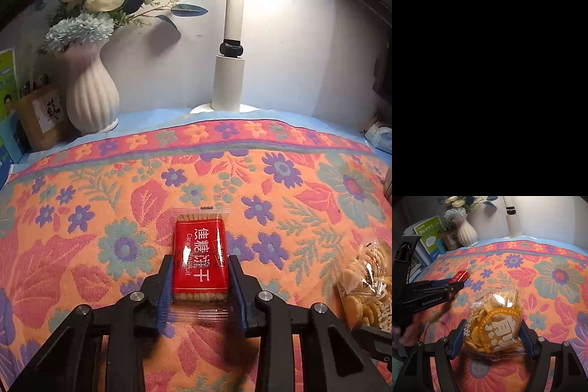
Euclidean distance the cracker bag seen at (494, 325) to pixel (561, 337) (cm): 9.3
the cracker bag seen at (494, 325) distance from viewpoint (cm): 8.2
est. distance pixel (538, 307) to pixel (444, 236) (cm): 52.2
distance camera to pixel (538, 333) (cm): 10.0
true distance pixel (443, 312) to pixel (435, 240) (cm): 47.1
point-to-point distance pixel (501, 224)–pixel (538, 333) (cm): 41.9
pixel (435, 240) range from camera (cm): 40.0
